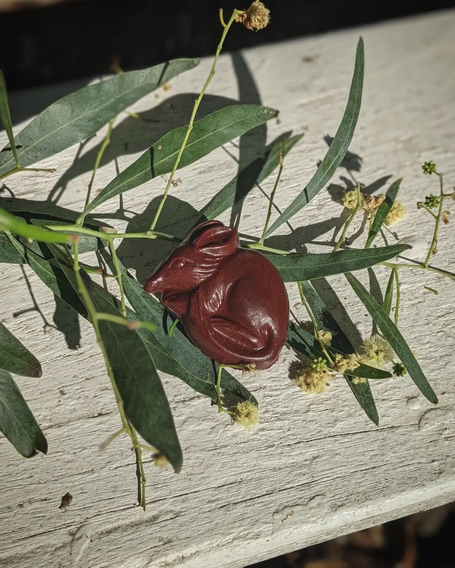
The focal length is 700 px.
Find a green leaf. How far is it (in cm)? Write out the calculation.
Pixel: (132, 373)
Edge pixels: (55, 247), (180, 468)
Span in the image = √((180 − 55)² + (468 − 247)²) = 254 px
Physical span ≈ 6.7 cm
Distance from the camera = focal length × physical span / span in the image = 700 × 6.7 / 254 = 18.5 cm
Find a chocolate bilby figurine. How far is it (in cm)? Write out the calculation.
Pixel: (224, 296)
Edge pixels: (181, 243), (276, 360)
Span in the image = √((276 − 181)² + (360 − 243)²) = 151 px
Physical span ≈ 4.3 cm
Distance from the camera = focal length × physical span / span in the image = 700 × 4.3 / 151 = 19.9 cm
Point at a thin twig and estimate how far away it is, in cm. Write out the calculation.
Pixel: (192, 117)
Edge pixels: (151, 229), (235, 9)
Span in the image = √((235 − 151)² + (229 − 9)²) = 235 px
Physical span ≈ 6.9 cm
Distance from the camera = focal length × physical span / span in the image = 700 × 6.9 / 235 = 20.6 cm
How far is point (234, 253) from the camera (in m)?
0.20
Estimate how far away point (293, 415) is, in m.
0.22
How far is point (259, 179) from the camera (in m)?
0.24
